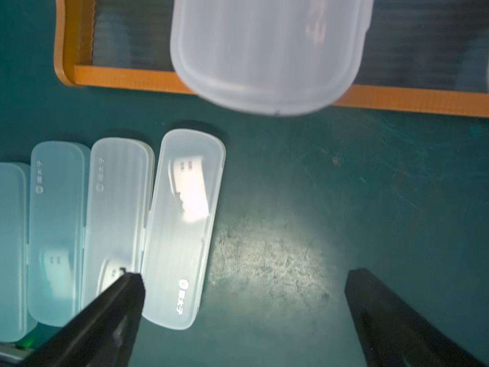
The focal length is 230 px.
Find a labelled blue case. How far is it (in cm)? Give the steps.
Position in the image: (3, 319)
Edges: (2, 163), (7, 341)
Size in the image = √((7 - 2)² + (341 - 163)²) = 178 px
Physical size ≈ 22.0 cm
Depth = focal length × physical size / size in the image = 230 × 22.0 / 178 = 28.4 cm
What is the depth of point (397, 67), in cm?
23.1
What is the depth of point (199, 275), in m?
0.260
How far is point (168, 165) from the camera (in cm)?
26.4
